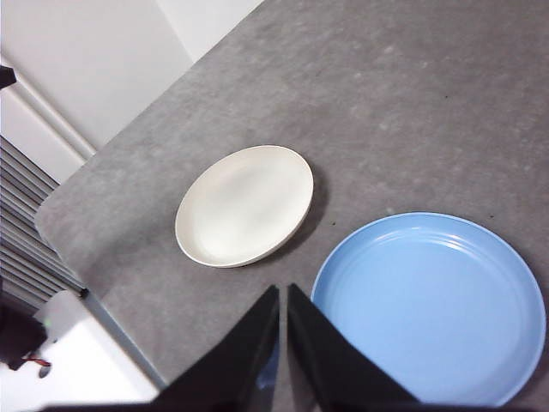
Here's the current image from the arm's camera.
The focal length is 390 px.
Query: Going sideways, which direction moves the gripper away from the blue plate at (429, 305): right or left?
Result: left
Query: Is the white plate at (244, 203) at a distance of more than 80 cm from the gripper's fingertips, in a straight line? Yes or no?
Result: no
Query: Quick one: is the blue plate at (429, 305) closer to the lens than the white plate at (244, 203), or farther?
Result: closer
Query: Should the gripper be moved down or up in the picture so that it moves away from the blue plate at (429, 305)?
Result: up
